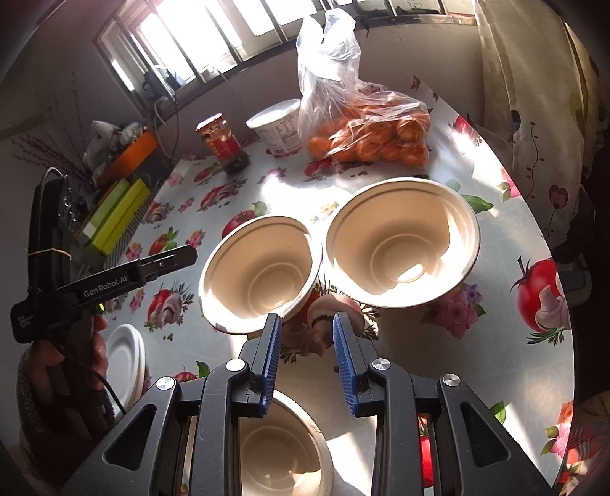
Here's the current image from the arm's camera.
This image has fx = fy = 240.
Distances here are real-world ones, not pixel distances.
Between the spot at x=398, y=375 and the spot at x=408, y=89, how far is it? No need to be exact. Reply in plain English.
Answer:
About 58 centimeters, straight-line.
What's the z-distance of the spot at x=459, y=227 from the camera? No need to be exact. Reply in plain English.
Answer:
Looks like 16 centimeters.
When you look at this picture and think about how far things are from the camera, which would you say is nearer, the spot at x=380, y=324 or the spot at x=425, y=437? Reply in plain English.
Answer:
That's the spot at x=425, y=437.
